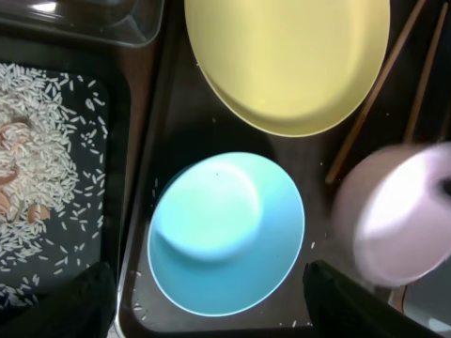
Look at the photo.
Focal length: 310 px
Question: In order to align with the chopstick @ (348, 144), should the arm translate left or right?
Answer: right

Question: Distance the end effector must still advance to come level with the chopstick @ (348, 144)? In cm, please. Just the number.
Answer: 20.3

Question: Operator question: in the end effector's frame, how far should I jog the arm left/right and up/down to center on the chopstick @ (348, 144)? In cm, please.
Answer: 13.5 right, 3.4 down

